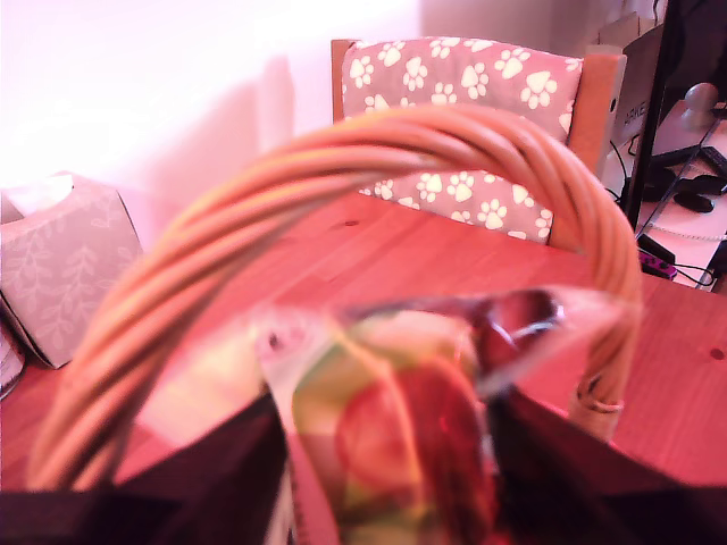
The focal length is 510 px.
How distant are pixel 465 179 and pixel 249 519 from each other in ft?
1.630

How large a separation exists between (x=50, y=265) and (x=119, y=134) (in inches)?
6.96

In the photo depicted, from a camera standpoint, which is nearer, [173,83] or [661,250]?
[173,83]

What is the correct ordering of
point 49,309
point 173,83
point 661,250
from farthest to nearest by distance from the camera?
1. point 661,250
2. point 173,83
3. point 49,309

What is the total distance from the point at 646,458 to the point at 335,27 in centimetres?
63.1

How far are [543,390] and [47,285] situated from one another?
1.302ft

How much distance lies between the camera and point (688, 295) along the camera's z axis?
0.422 m

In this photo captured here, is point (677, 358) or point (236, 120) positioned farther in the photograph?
point (236, 120)

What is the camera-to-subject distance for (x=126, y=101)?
1.726 ft

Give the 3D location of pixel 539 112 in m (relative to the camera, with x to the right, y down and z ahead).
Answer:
(0.155, -0.153, 0.477)

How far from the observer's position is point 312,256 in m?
0.546

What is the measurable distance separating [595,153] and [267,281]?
12.99 inches

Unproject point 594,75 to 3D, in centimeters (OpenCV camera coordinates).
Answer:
(18.7, -17.0, 43.2)

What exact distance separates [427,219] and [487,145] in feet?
1.520

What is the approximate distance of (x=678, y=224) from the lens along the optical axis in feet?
3.493

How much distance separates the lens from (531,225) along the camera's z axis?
0.519m

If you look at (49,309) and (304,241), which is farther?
(304,241)

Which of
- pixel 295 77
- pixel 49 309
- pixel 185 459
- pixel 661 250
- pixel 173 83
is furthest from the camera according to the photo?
pixel 661 250

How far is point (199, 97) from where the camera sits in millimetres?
583

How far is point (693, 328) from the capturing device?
39.2 cm

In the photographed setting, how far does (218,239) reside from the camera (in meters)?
0.091

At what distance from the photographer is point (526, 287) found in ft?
1.501

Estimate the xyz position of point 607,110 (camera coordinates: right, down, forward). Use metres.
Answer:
(0.200, -0.143, 0.438)
